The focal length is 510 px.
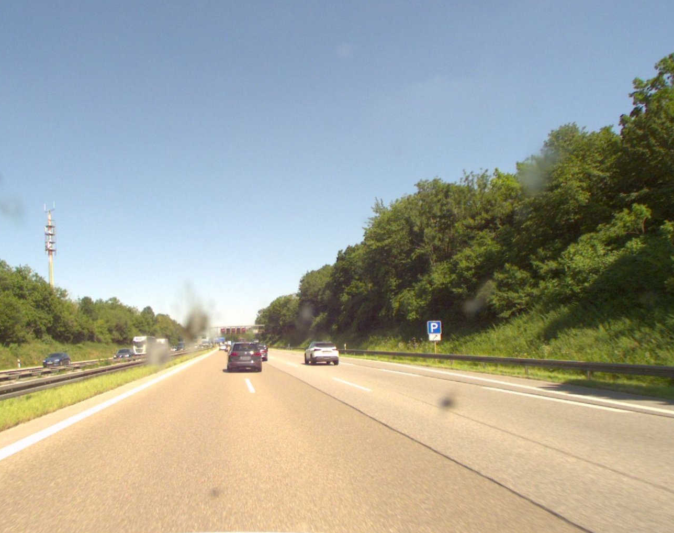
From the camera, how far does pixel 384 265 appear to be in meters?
64.1

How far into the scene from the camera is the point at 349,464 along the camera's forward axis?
20.4 ft

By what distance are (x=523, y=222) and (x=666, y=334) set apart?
65.1 feet

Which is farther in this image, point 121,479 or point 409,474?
point 409,474

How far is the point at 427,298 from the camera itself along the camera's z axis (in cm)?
4935

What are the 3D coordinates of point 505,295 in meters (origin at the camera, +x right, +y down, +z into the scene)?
(10.84, 2.21, 38.05)

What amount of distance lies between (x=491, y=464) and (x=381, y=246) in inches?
2186

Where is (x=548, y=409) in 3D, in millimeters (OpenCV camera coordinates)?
(4449, 3155, 12146)

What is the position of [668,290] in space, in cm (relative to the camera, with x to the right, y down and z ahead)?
(1396, 134, 2627)

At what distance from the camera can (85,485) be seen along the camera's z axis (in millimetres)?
4772

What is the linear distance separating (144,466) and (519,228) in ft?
127

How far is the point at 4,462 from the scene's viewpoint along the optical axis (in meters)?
5.55

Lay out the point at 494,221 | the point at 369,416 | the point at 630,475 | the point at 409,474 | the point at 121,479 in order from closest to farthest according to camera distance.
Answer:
the point at 121,479, the point at 409,474, the point at 630,475, the point at 369,416, the point at 494,221

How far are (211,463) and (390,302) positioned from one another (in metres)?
57.6

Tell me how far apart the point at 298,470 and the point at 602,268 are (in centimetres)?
2974

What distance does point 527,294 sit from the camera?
37753 millimetres

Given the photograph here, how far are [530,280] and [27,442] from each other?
35.8 m

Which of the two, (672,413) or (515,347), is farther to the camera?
(515,347)

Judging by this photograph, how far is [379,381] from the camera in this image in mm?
19800

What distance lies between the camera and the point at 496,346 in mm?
34007

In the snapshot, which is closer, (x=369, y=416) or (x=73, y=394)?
(x=369, y=416)

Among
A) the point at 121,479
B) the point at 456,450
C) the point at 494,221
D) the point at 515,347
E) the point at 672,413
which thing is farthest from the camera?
the point at 494,221

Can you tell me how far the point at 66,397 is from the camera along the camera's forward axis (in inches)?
452
